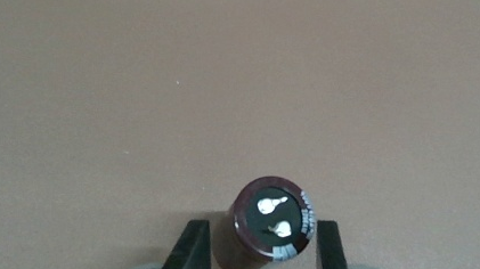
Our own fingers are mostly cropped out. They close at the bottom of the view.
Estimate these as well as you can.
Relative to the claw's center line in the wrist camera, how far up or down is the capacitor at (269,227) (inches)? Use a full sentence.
In end-effector coordinates, the vertical delta from the gripper's pointing axis to the capacitor at (269,227) is 0.7 inches up.
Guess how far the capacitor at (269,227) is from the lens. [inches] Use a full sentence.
Measured from the camera, the capacitor at (269,227) is 6.0 inches away.
